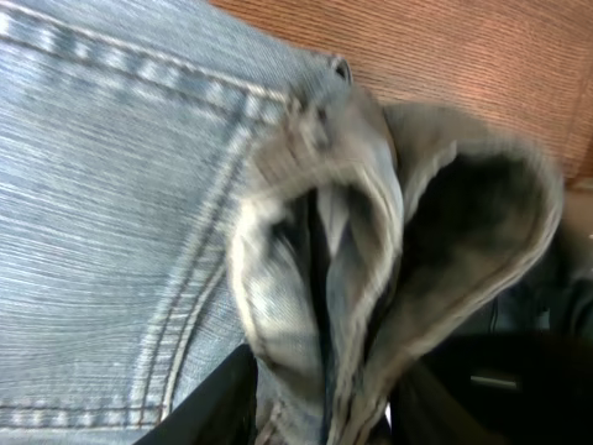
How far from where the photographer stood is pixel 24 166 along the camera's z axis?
162 millimetres

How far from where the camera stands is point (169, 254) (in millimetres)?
189

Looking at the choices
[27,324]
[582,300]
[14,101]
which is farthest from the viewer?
[582,300]

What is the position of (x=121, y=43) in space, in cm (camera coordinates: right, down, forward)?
(-6.8, -7.0, 16.1)

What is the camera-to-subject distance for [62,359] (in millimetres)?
186

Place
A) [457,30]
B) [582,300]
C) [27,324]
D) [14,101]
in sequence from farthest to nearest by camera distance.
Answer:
1. [582,300]
2. [457,30]
3. [27,324]
4. [14,101]

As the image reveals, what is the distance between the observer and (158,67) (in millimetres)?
167

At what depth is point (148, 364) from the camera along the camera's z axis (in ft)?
0.66

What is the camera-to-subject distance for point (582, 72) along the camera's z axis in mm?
240

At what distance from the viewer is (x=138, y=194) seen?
0.584ft

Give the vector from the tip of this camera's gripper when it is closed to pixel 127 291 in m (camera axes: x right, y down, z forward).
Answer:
(-0.082, -0.003, 0.093)

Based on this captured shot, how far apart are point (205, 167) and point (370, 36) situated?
100 millimetres

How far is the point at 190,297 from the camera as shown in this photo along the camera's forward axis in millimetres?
198

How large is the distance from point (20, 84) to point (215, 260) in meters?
0.10

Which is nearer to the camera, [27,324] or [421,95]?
[27,324]

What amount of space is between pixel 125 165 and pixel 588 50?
0.28 metres

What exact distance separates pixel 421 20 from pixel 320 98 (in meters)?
0.07

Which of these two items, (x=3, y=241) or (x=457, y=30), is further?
(x=457, y=30)

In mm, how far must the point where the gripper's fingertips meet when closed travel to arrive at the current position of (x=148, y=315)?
125

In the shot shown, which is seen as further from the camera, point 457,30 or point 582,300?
point 582,300

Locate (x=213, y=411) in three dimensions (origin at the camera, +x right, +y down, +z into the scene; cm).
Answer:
(-1.3, 3.0, 6.4)

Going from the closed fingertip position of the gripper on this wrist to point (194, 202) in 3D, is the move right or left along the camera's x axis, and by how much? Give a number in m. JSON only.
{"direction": "left", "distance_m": 0.052}

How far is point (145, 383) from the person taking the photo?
202mm

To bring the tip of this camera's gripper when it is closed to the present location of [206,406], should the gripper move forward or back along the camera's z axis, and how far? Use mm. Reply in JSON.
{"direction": "back", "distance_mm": 29}

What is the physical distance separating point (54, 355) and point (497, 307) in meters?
0.25

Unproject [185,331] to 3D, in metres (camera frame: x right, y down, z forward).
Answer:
(-0.054, 0.054, 0.202)

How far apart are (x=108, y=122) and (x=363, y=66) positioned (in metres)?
0.12
